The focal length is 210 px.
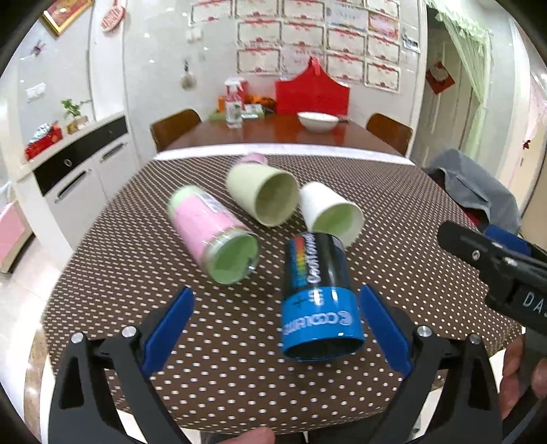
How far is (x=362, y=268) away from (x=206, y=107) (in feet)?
4.594

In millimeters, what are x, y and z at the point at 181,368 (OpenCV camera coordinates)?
(-89, 133, 154)

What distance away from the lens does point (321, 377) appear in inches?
6.05

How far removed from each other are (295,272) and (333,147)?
1.791 feet

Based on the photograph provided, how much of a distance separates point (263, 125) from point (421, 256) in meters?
0.796

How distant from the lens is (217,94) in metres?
1.139

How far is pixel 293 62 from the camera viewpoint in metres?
1.015

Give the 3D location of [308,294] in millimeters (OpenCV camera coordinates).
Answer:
(26, 52, 159)

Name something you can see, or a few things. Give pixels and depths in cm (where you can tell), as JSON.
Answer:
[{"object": "pale green cup", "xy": [263, 196]}, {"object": "dotted tablecloth", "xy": [239, 358], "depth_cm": 16.9}, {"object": "white cup", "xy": [330, 213], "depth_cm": 26.6}]

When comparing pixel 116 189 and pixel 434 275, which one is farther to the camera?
pixel 116 189

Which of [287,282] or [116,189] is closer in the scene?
[287,282]

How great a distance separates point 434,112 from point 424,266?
2.454m

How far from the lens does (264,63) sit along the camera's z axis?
1.018 meters

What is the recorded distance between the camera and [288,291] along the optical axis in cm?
17.5

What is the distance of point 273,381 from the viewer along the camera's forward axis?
152 mm

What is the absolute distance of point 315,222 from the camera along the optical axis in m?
0.247

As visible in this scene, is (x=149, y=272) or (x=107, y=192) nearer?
(x=149, y=272)

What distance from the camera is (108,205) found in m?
0.357
